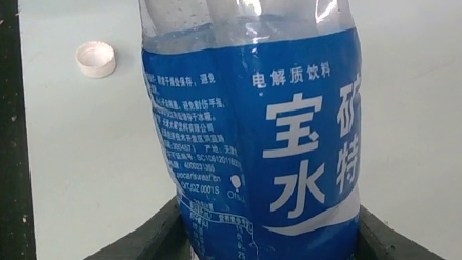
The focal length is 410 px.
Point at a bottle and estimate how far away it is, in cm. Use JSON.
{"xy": [252, 48], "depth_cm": 8.2}
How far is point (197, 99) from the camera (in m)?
0.092
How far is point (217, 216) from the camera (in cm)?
10.4
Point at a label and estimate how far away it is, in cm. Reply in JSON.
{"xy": [259, 121], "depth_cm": 8.5}
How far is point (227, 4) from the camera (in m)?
0.085
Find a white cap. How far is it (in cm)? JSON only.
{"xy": [95, 56], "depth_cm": 35.6}
